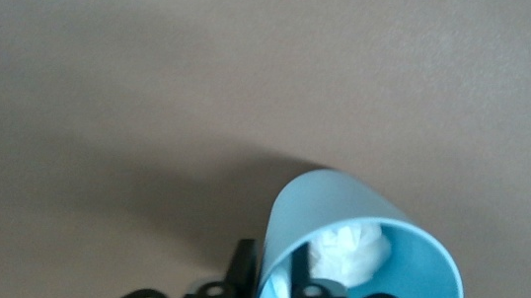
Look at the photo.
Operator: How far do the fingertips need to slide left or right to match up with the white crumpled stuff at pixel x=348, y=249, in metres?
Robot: Close to 0.035 metres to the right.
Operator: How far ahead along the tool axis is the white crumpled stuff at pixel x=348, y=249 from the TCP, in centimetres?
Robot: Still 1.8 centimetres.
